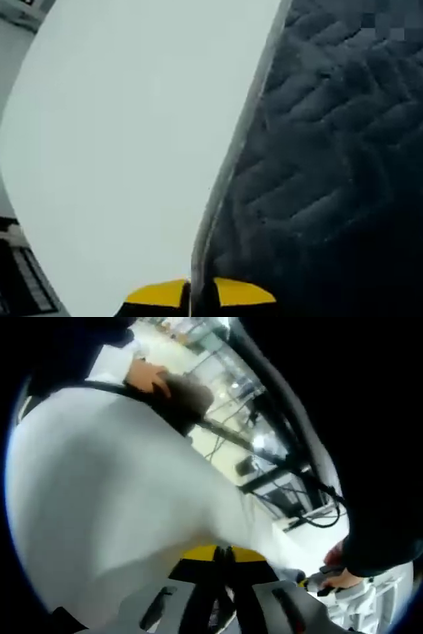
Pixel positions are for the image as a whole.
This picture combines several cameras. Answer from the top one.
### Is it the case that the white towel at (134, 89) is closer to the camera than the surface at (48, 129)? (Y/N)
Y

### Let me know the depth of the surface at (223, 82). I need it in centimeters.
About 14.9 cm

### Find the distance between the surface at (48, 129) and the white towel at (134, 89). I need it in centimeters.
About 16.9 cm

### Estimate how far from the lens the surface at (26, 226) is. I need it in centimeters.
About 26.5 cm

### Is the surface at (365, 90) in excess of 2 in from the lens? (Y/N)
Y

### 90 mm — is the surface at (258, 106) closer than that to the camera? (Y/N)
N

